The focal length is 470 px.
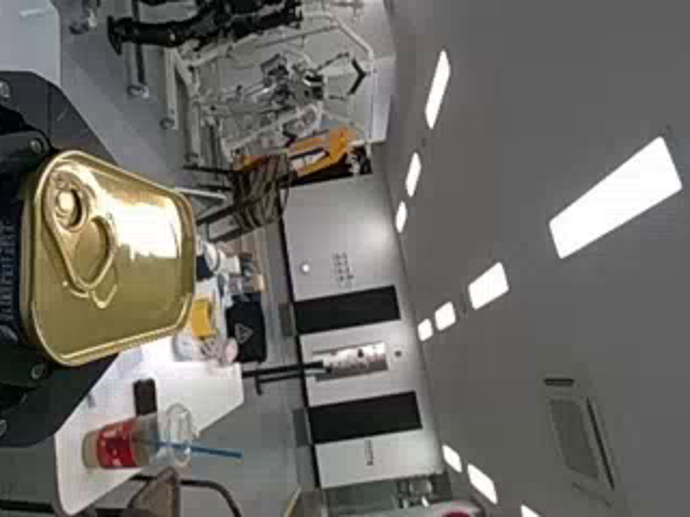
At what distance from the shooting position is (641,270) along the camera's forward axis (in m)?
2.59

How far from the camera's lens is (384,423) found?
7940mm

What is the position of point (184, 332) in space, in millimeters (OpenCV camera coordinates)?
(-433, 201, 1230)

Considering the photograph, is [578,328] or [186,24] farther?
[578,328]

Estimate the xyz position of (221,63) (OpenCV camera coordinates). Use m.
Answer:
(-1.230, -1.930, 4.524)

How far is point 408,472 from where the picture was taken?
7942mm

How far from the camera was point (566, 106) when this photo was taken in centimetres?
303.7

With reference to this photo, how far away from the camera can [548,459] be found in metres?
4.13

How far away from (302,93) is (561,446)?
11.732ft

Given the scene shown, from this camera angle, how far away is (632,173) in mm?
2519

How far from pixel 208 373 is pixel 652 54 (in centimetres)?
242.4

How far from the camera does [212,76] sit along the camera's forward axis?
455.1cm

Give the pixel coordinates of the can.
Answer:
(117, 257)

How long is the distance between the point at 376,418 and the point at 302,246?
3152 mm

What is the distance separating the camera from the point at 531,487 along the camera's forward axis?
15.011 feet

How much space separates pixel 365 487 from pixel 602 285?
6.30 m

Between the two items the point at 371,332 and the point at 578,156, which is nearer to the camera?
the point at 578,156

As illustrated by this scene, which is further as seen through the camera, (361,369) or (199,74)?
(361,369)
